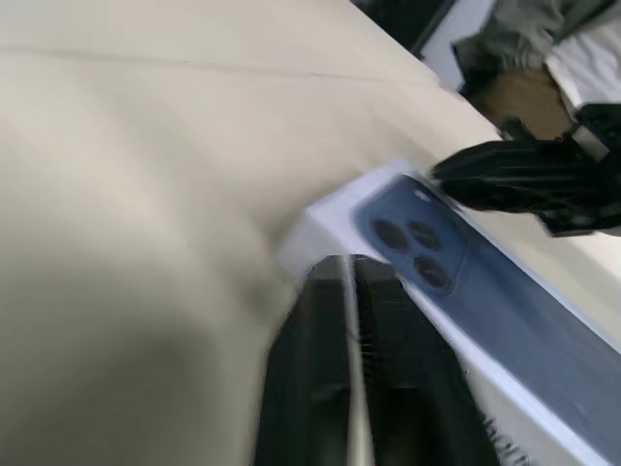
which farther the spot at pixel (393, 132) or the spot at pixel (468, 243): the spot at pixel (393, 132)
range to the spot at pixel (514, 327): 13.7 centimeters
farther object (the spot at pixel (557, 32) | the spot at pixel (247, 246)): the spot at pixel (557, 32)
distance from the spot at pixel (247, 246) to the spot at pixel (557, 32): 93.3 centimeters
depth at the spot at pixel (278, 195): 16.2 centimeters
